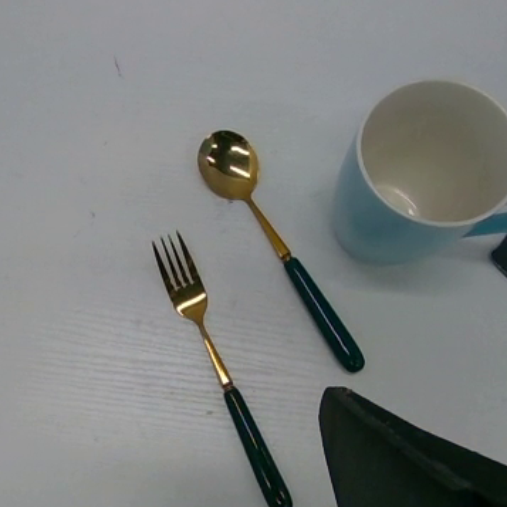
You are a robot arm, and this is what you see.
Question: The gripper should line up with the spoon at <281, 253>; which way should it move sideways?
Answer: Right

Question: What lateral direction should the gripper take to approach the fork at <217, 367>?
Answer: Right

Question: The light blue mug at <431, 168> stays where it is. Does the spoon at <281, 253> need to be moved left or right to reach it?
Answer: Right

